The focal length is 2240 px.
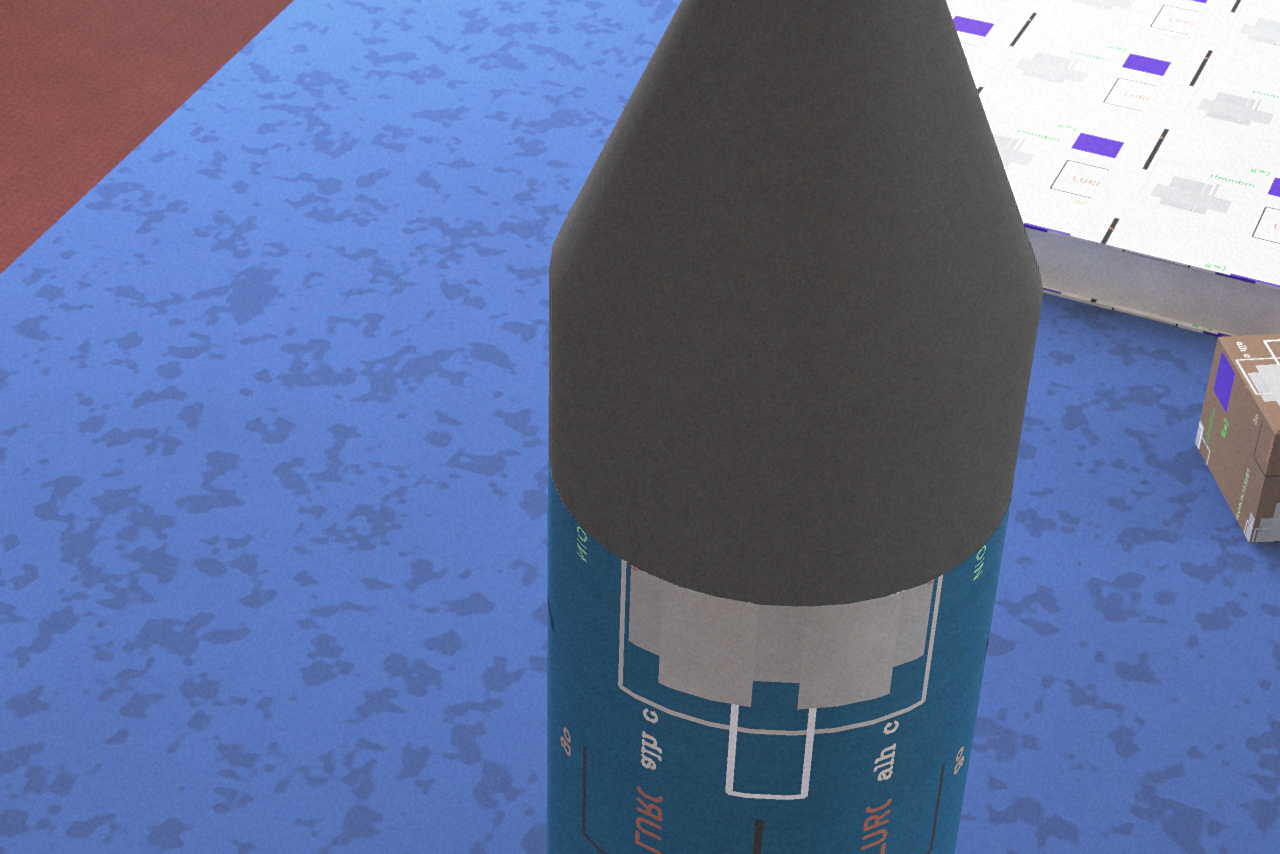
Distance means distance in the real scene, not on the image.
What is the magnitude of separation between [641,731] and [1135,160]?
1.327 feet

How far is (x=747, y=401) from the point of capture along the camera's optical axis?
0.315 metres

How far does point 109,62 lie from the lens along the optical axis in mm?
2169

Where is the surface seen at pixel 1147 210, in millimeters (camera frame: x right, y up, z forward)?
(155, 66, 684)

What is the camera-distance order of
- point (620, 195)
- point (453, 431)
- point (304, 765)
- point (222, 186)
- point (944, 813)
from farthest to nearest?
point (222, 186) > point (453, 431) > point (304, 765) > point (944, 813) > point (620, 195)

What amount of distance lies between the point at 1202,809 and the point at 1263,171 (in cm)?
26.6

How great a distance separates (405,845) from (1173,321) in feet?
0.995

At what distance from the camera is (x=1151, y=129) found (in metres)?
0.726

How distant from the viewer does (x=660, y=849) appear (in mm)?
374

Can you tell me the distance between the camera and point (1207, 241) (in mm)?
670

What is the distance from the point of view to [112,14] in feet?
7.387

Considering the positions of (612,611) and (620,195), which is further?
(612,611)

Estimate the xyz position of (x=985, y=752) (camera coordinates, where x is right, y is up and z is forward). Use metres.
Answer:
(0.081, -0.076, 0.524)

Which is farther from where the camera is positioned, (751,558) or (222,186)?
(222,186)

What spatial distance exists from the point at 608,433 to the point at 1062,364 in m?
0.347

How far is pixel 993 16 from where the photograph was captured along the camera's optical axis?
0.789 m

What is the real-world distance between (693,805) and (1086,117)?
424mm

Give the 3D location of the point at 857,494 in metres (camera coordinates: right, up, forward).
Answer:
(0.032, -0.010, 0.324)

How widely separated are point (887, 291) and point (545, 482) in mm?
298

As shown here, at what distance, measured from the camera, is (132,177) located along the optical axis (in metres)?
0.727

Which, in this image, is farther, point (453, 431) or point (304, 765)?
point (453, 431)

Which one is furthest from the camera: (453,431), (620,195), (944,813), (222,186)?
(222,186)

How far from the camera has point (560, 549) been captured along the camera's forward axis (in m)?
0.361
